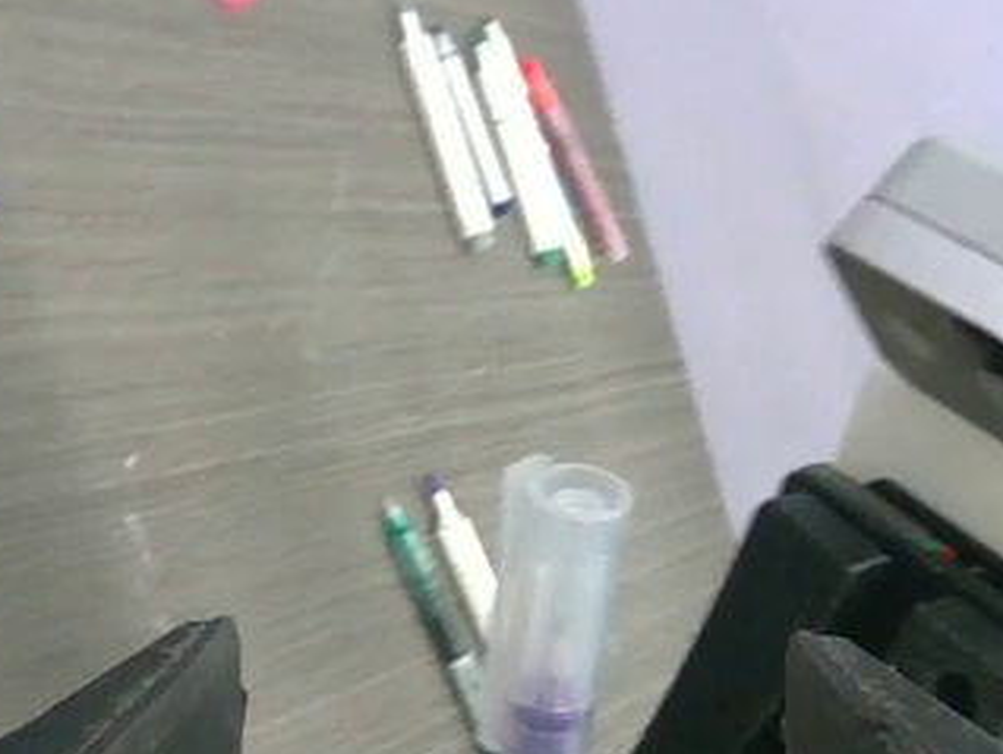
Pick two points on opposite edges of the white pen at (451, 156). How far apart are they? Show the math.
True size ≈ 10.7 cm
Edges: (403, 7), (481, 247)
Size in pixels = √((481 - 403)² + (247 - 7)²) = 252 px
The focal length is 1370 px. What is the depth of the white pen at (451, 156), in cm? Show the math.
Distance from the camera = focal length · true size / size in pixels = 1370 · 10.7 / 252 = 58.2 cm
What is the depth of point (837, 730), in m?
0.122
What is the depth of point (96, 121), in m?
0.431
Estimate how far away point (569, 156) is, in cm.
65.5
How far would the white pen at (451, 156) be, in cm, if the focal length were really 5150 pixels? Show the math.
Distance from the camera = focal length · true size / size in pixels = 5150 · 10.7 / 252 = 218.7 cm
